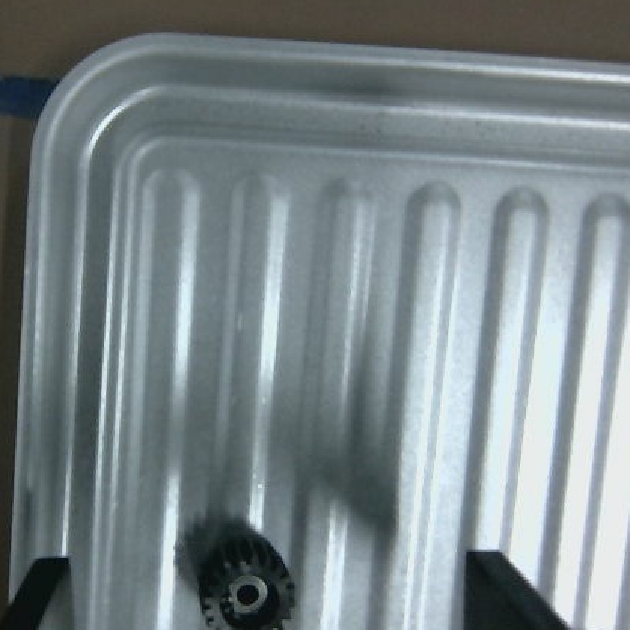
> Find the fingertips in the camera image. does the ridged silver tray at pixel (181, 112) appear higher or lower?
Higher.
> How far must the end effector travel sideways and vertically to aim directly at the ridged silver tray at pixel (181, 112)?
Left: 0.7 inches, up: 4.1 inches.
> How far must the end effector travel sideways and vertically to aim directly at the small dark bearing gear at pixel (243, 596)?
Left: 0.2 inches, down: 0.2 inches.
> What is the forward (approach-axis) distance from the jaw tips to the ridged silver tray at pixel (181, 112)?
0.4 inches.
